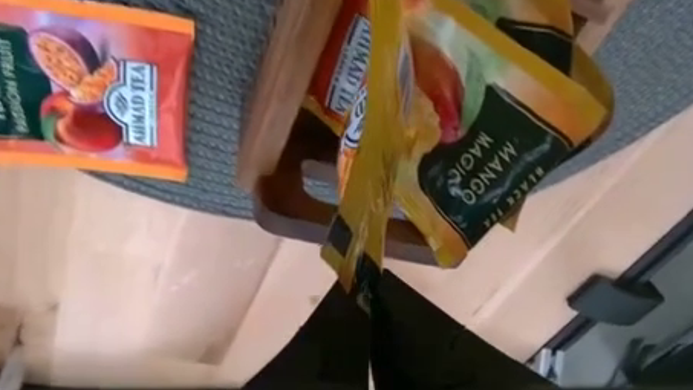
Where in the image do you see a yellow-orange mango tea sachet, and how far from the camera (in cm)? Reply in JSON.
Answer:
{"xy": [473, 110], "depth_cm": 11.5}

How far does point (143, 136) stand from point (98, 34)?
1.52 inches

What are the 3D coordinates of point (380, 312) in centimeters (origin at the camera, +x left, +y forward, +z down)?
(-0.5, 8.3, 2.0)

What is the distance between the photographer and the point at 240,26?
0.166 m

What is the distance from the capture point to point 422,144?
0.398 feet

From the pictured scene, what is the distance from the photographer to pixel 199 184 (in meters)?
0.202

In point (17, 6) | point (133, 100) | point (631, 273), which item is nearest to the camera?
point (17, 6)

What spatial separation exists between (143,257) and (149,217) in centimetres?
2.6

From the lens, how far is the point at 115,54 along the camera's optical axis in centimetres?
16.1

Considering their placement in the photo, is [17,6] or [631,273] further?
[631,273]

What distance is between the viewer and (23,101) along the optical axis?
0.165 metres

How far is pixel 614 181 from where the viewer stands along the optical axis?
0.241m

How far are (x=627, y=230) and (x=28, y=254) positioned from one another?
0.296 metres

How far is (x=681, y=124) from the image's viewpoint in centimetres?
22.5

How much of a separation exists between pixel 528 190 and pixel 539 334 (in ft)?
0.774

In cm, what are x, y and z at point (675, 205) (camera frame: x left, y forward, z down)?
(-16.8, 25.9, 0.6)

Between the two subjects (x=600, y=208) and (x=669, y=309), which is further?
(x=669, y=309)

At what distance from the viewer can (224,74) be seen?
17.5 centimetres
